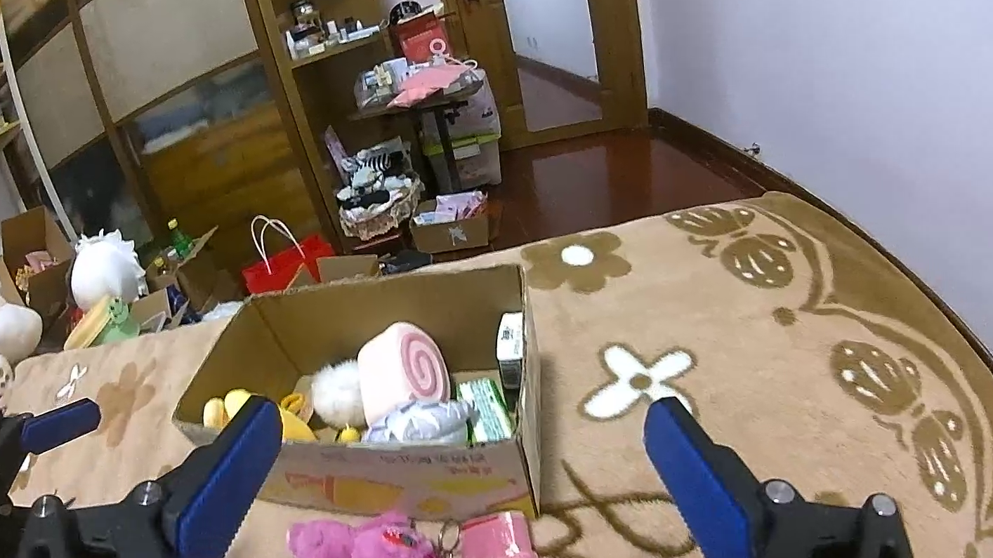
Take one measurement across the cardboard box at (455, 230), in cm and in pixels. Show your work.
Real size ~ 24.0 cm
Edge pixels: (412, 240), (488, 224)
Apparent size = sqrt((488 - 412)**2 + (240 - 224)**2) = 78 px
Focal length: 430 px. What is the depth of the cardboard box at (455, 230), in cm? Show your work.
Depth = focal length * real size / apparent size = 430 * 24.0 / 78 = 132.3 cm
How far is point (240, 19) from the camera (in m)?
1.021
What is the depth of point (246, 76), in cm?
121.1
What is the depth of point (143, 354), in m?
0.505
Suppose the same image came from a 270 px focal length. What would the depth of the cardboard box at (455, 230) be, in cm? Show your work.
Depth = focal length * real size / apparent size = 270 * 24.0 / 78 = 83.1 cm
